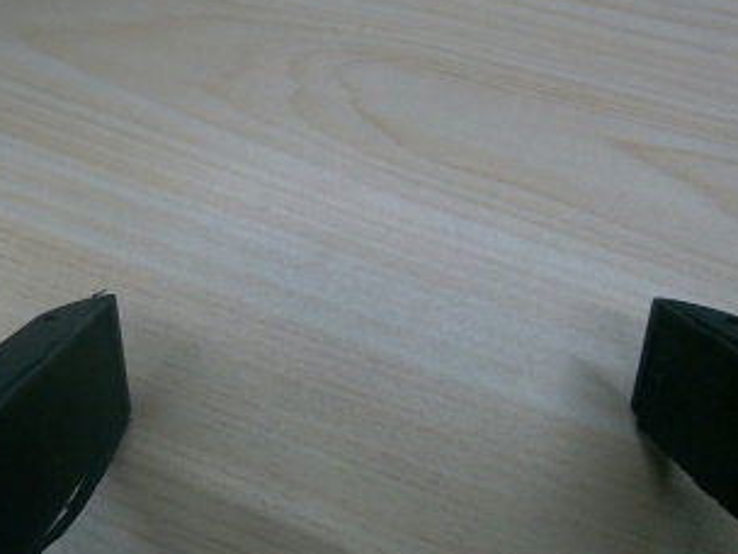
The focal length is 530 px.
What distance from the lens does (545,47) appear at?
145 mm

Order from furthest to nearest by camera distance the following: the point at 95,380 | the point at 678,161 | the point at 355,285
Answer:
the point at 678,161 > the point at 355,285 > the point at 95,380

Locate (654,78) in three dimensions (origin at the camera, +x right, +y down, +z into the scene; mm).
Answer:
(74, -51, 141)

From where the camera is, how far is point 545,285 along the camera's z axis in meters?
0.111

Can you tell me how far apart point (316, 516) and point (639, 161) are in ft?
0.349

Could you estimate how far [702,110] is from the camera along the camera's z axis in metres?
0.137

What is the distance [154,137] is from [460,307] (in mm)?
82

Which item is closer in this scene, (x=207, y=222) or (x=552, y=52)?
(x=207, y=222)

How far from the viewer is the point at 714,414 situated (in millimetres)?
73

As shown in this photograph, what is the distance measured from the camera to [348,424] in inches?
3.76

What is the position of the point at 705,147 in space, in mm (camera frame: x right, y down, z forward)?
(80, -31, 131)

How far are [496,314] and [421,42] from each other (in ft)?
0.264

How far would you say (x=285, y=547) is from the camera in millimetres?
85

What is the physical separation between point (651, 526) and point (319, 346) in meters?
0.064

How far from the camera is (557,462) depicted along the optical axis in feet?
0.311

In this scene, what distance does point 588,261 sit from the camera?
115 mm

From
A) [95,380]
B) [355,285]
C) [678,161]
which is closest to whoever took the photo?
[95,380]

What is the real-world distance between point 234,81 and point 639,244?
0.103 metres

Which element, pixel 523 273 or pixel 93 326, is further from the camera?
pixel 523 273

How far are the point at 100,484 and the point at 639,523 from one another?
0.092m

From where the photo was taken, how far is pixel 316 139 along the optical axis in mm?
126

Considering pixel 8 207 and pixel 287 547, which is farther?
pixel 8 207

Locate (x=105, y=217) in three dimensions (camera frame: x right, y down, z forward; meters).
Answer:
(-0.058, -0.013, 0.113)
